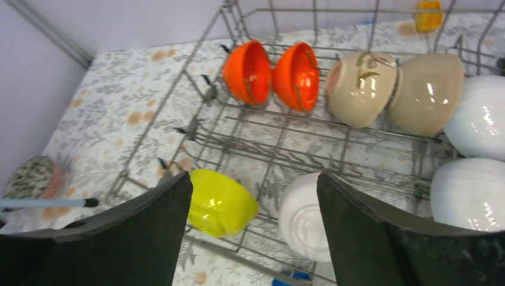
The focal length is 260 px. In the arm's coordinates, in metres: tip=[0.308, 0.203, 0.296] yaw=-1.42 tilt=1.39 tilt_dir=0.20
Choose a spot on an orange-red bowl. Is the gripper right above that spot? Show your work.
Orange-red bowl: pixel (251, 72)
Where the gripper would land: (295, 232)
Offset right in the image ≈ -0.065 m
Offset up in the image ≈ 0.299 m
Image right, in the arm's axes = (cos(yaw), sin(yaw)) = (cos(-1.42), sin(-1.42)) = (0.150, -0.989)
Image up, in the arm's axes = (-sin(yaw), cos(yaw)) = (0.989, 0.150)
Move = offset right × image right + offset up × image up = -0.065 × (0.150, -0.989) + 0.299 × (0.989, 0.150) = (0.286, 0.109) m
Goal = tip + move = (0.308, 0.203) + (0.286, 0.109) = (0.594, 0.312) m
Length of the move = √(0.286² + 0.109²) = 0.306 m
Lined up (within 0.02 m)? 0.306 ≥ 0.02, so no
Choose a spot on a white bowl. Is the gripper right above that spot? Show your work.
White bowl: pixel (467, 196)
Where the gripper would land: (295, 232)
Offset right in the image ≈ 0.182 m
Offset up in the image ≈ 0.028 m
Image right, in the arm's axes = (cos(yaw), sin(yaw)) = (cos(-1.42), sin(-1.42)) = (0.150, -0.989)
Image up, in the arm's axes = (-sin(yaw), cos(yaw)) = (0.989, 0.150)
Move = offset right × image right + offset up × image up = 0.182 × (0.150, -0.989) + 0.028 × (0.989, 0.150) = (0.055, -0.176) m
Goal = tip + move = (0.308, 0.203) + (0.055, -0.176) = (0.363, 0.027) m
Length of the move = √(0.055² + (-0.176)²) = 0.184 m
Lined up (within 0.02 m)? 0.184 ≥ 0.02, so no
